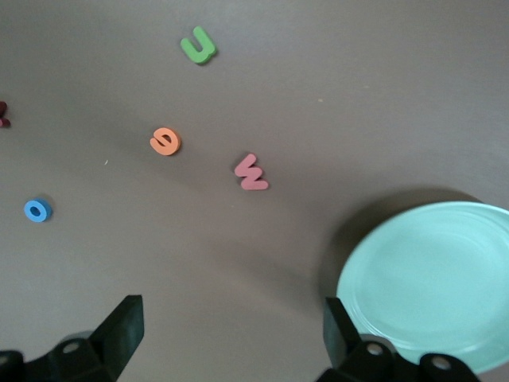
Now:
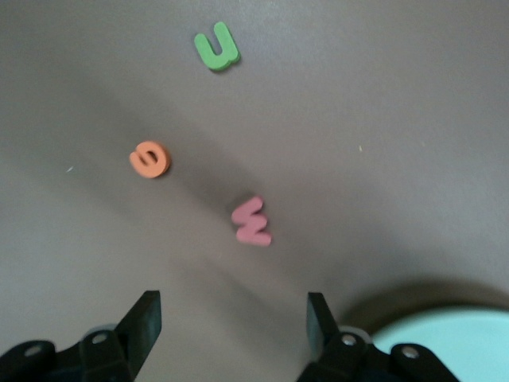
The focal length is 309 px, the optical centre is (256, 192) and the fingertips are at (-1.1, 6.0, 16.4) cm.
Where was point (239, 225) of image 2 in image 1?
[241, 178]
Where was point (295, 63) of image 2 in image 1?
[259, 45]
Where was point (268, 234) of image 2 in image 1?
[265, 180]
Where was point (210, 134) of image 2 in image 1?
[206, 113]
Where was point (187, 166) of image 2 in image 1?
[194, 142]
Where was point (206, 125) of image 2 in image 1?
[202, 107]
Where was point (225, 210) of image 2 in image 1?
[229, 169]
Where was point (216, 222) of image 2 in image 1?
[223, 179]
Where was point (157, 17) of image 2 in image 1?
[149, 32]
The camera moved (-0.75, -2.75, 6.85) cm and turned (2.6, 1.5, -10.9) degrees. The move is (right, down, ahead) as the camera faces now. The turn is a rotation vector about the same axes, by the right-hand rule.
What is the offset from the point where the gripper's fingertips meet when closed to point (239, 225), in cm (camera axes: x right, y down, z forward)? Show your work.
Match in image 1: (241, 178)
Lens distortion: small
Corrected for the turn = (241, 178) rotated by (-2.6, -1.5, 10.9) degrees = (235, 189)
Parallax in y = 189 − 225 = -36 px
Pixels from centre = 189 − 192 = -3 px
Depth = (focal length × move down − pixels from centre × move ahead) / parallax = (309 × (-2.75) − (-3) × 6.85) / (-36) = (-849.75 − (-20.55)) / (-36) = -829.2 / (-36) = 23.0 cm
Right of the camera = (x − centre x) × depth / focal length = (239 − 256) × 23.0 / 309 = -1.3 cm
Down from the camera = (y − centre y) × depth / focal length = (225 − 192) × 23.0 / 309 = 2.5 cm
Offset = (right, down, depth) − fingertips = (-1.3, 2.5, 23.0) − (-1.1, 6.0, 16.4) = (-0.2, -3.5, 6.6) cm
If I closed now, would that point be between the fingertips? no
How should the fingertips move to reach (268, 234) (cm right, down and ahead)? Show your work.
Match in image 1: (265, 180)
Lens distortion: small
Corrected for the turn = (265, 180) rotated by (-2.6, -1.5, 10.9) degrees = (258, 195)
Parallax in y = 195 − 234 = -39 px
Pixels from centre = 195 − 192 = 3 px
Depth = (focal length × move down − pixels from centre × move ahead) / parallax = (309 × (-2.75) − 3 × 6.85) / (-39) = (-849.75 − 20.55) / (-39) = -870.3 / (-39) = 22.3 cm
Right of the camera = (x − centre x) × depth / focal length = (268 − 256) × 22.3 / 309 = 0.9 cm
Down from the camera = (y − centre y) × depth / focal length = (234 − 192) × 22.3 / 309 = 3.0 cm
Offset = (right, down, depth) − fingertips = (0.9, 3.0, 22.3) − (-1.1, 6.0, 16.4) = (2.0, -3.0, 5.9) cm
If I closed now, would that point be between the fingertips? no
